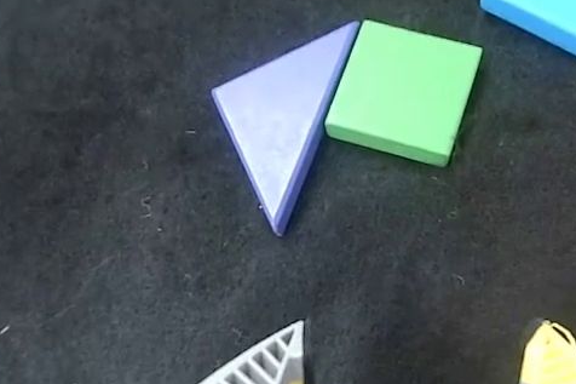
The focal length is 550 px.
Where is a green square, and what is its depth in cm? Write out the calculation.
Position in the image: (403, 91)
Endpoints: (342, 75), (465, 109)
Size in pixels = √((465 − 342)² + (109 − 75)²) = 128 px
True size ≈ 3.7 cm
Distance = focal length × true size / size in pixels = 550 × 3.7 / 128 = 15.9 cm
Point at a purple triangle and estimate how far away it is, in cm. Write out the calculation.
Position in the image: (272, 127)
Endpoints: (211, 93), (323, 130)
Size in pixels = √((323 − 211)² + (130 − 93)²) = 118 px
True size ≈ 3.6 cm
Distance = focal length × true size / size in pixels = 550 × 3.6 / 118 = 16.8 cm
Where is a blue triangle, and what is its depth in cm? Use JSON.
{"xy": [568, 1], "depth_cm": 16.1}
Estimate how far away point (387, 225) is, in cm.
16.0
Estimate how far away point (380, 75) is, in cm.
16.0
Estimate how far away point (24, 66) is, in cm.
17.6
